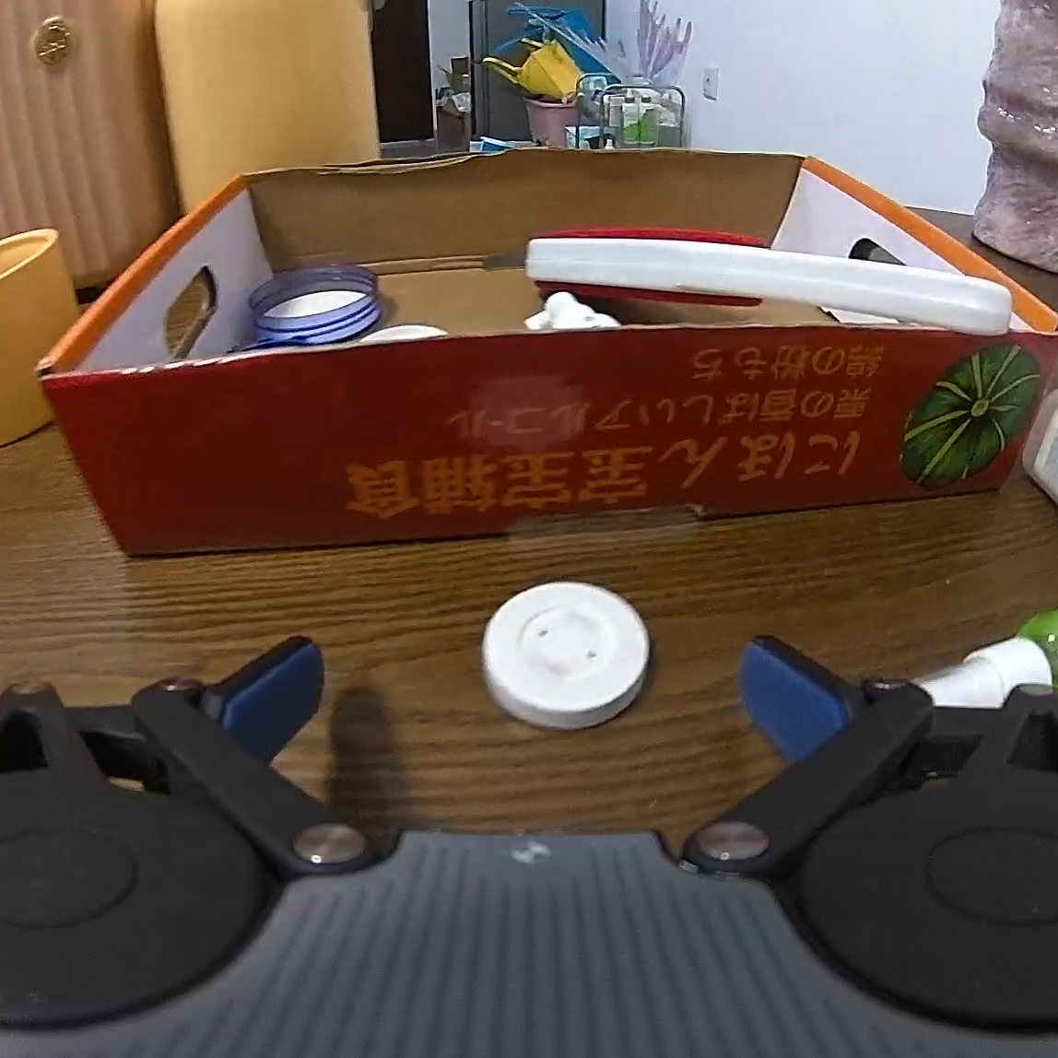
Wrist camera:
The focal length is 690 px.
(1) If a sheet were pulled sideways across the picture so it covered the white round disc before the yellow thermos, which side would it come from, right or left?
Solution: right
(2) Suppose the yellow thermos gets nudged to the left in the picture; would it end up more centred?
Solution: no
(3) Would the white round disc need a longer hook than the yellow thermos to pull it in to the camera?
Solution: no
